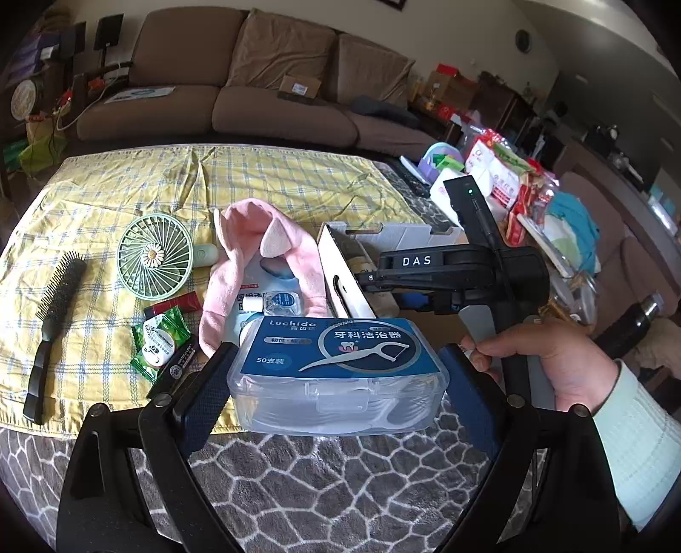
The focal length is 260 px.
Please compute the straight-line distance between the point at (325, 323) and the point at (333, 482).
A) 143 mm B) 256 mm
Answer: A) 143 mm
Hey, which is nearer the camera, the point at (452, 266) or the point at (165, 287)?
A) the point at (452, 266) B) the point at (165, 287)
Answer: A) the point at (452, 266)
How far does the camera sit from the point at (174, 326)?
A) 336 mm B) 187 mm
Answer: B) 187 mm
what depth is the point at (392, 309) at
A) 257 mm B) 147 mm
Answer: A) 257 mm
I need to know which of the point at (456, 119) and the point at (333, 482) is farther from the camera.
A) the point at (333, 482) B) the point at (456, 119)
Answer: B) the point at (456, 119)
